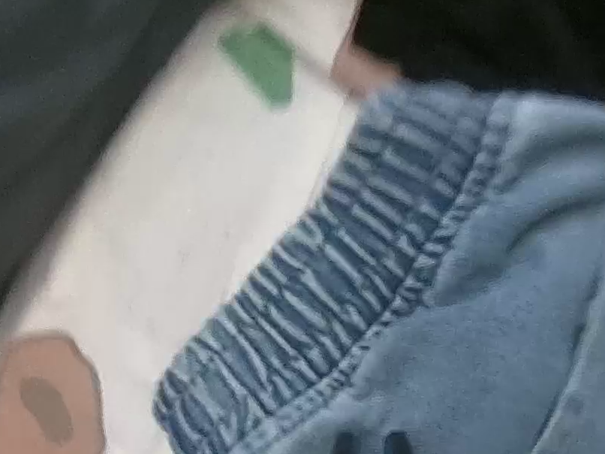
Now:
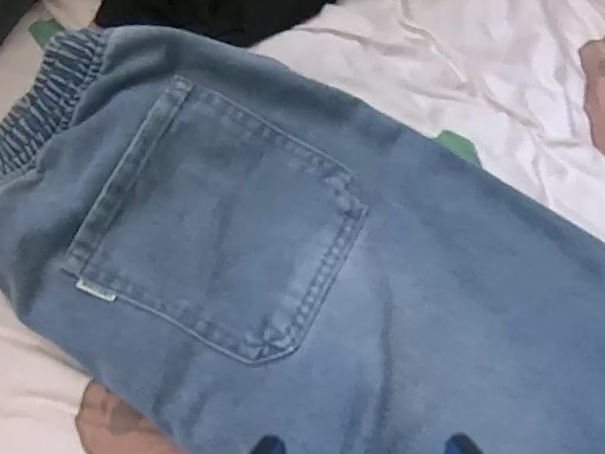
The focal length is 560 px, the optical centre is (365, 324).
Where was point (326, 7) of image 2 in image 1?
out of view
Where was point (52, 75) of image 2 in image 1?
[368, 193]
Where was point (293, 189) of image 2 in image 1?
out of view
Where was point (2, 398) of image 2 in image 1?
out of view
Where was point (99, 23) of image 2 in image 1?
[361, 47]
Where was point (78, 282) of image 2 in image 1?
out of view
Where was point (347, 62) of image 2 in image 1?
out of view
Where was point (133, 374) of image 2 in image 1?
out of view
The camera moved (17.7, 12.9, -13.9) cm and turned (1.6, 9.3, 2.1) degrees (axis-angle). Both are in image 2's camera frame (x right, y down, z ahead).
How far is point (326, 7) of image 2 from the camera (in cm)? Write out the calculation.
Same point in image 1: out of view, so can't triangulate
Depth by eye: about 39.9 cm
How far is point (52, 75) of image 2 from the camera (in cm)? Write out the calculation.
Same point in image 1: (368, 193)
Lens distortion: too large to triangulate
Depth by eye: about 29.5 cm
